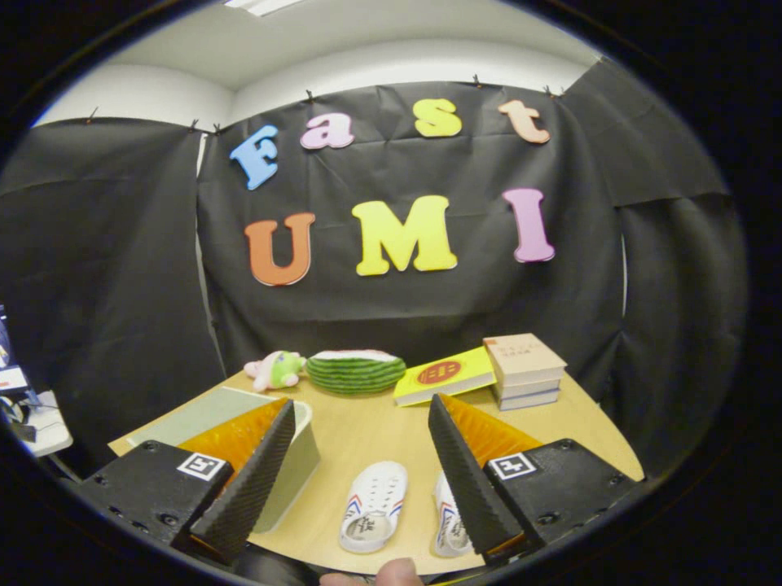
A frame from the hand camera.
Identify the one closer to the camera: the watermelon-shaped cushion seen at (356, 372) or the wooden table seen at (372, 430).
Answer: Closer: the wooden table
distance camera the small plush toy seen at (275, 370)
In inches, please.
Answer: Its depth is about 31.3 inches.
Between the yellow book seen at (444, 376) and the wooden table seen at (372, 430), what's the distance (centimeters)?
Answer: Just about 24.9 centimeters.
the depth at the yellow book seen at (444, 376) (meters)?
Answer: I'd say 0.663 meters.
